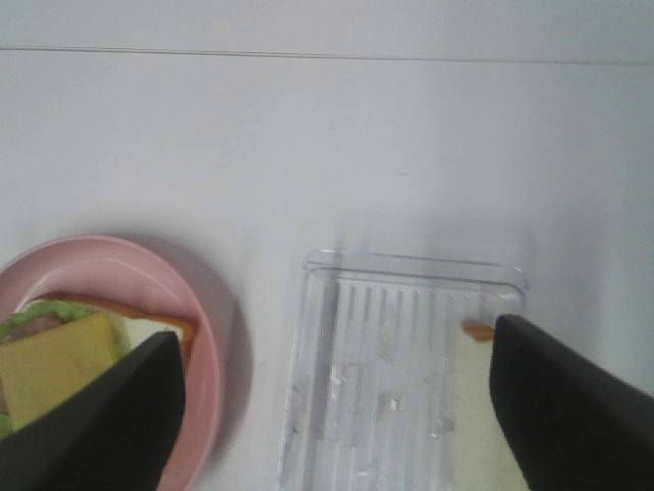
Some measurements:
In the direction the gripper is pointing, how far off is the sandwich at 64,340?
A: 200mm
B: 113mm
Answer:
A
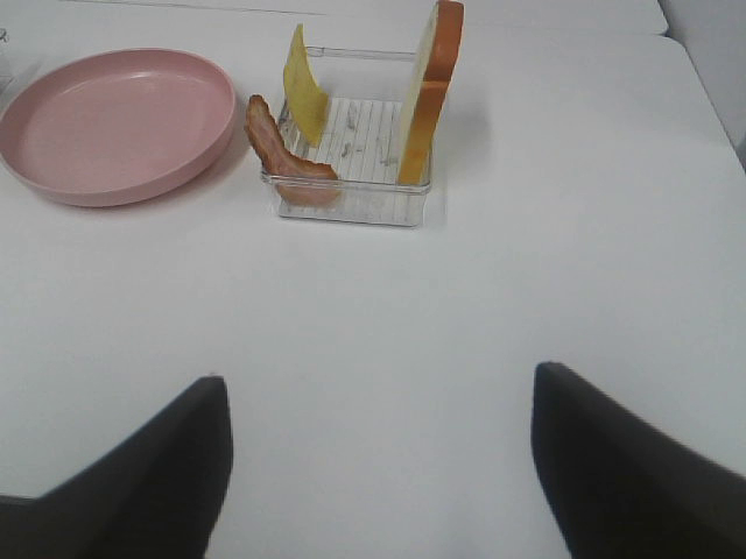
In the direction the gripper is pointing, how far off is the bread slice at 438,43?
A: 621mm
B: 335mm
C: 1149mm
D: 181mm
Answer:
B
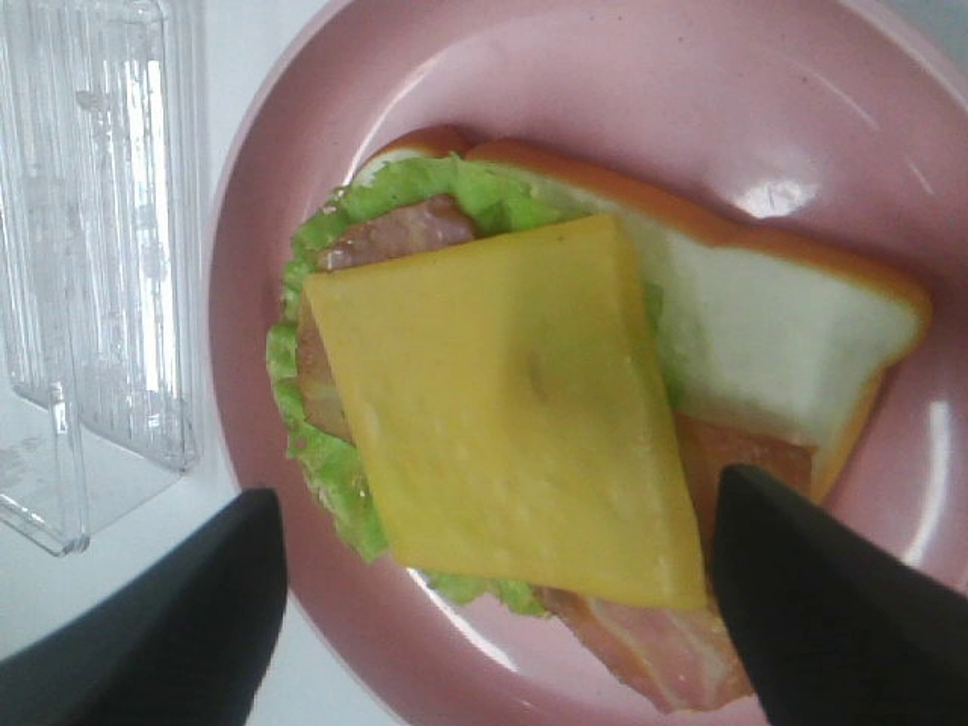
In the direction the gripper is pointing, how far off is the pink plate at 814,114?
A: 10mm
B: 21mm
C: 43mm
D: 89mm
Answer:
C
